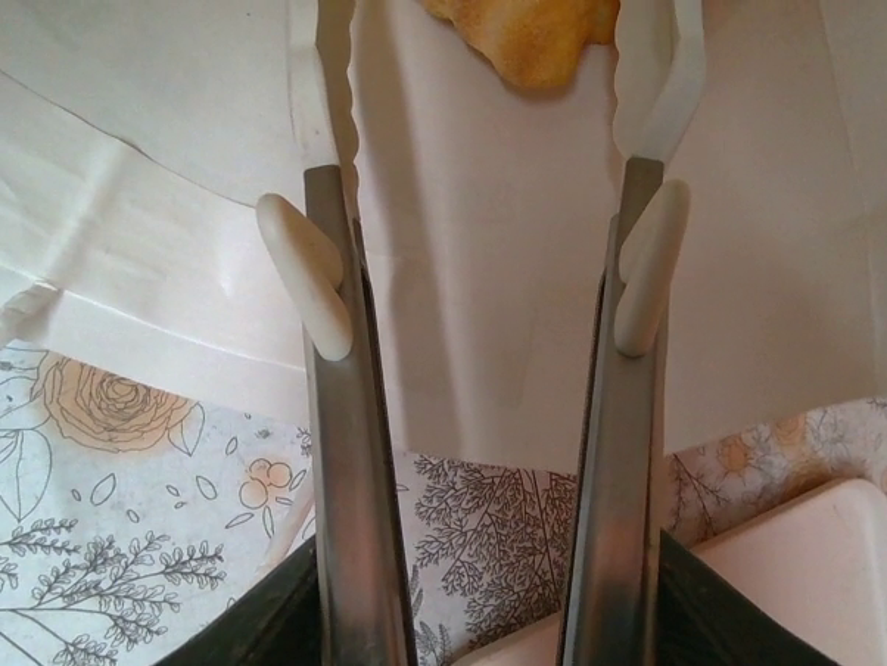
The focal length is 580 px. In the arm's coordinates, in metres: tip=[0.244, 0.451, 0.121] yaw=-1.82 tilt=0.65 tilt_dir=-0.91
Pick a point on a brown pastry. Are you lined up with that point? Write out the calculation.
Brown pastry: at (532, 40)
Spot straight below the gripper: (485, 551)
Gap right in the picture: about 0.057 m
Gap up in the picture: about 0.142 m
Picture right, in the arm's axes = (cos(yaw), sin(yaw)) = (cos(-1.82), sin(-1.82)) = (-0.247, -0.969)
Picture up, in the arm's axes = (-sin(yaw), cos(yaw)) = (0.969, -0.247)
Move = gap right * picture right + gap up * picture up = 0.057 * (-0.247, -0.969) + 0.142 * (0.969, -0.247) = (0.124, -0.090) m
Target = tip + move = (0.244, 0.451) + (0.124, -0.090) = (0.368, 0.361) m
Distance to move = sqrt(0.124^2 + (-0.090)^2) = 0.153 m
Lined up (within 0.02 m)? 0.153 >= 0.02, so no
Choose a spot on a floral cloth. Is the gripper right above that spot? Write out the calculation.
Floral cloth: at (145, 497)
Spot straight below the gripper: (485, 551)
Gap right in the picture: about -0.061 m
Gap up in the picture: about -0.006 m (measured parallel to the ground, though from here the point appears above the landing spot)
Picture right, in the arm's axes = (cos(yaw), sin(yaw)) = (cos(-1.82), sin(-1.82)) = (-0.247, -0.969)
Picture up, in the arm's axes = (-sin(yaw), cos(yaw)) = (0.969, -0.247)
Move = gap right * picture right + gap up * picture up = -0.061 * (-0.247, -0.969) + (-0.006) * (0.969, -0.247) = (0.009, 0.061) m
Target = tip + move = (0.244, 0.451) + (0.009, 0.061) = (0.253, 0.512) m
Distance to move = sqrt(0.009^2 + 0.061^2) = 0.062 m
Lined up (within 0.02 m)? 0.062 >= 0.02, so no
